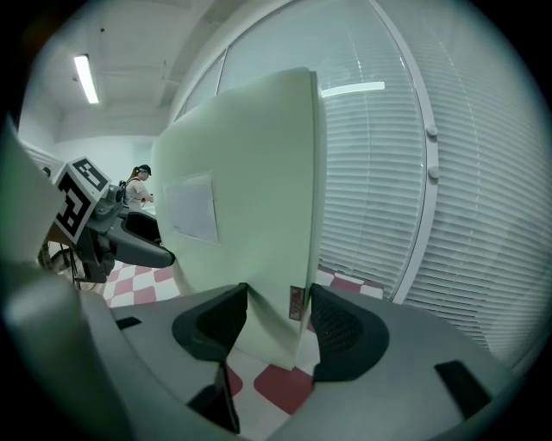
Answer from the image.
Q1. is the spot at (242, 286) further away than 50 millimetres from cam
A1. yes

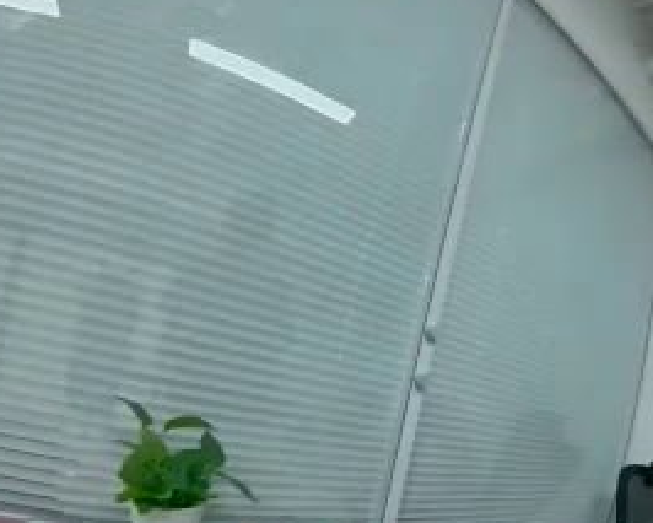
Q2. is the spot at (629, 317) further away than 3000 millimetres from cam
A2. no

